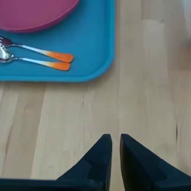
Q1. What distance along the pointing axis separates the jaws from the fork at pixel x=18, y=45?
A1. approximately 32.3 cm

Q2. quick check: the fork at pixel x=18, y=45 left or right of the tool tip
A2. left

Q3. In a straight line, how far is the spoon at pixel x=24, y=59 from the fingertips?
A3. approximately 33.8 cm

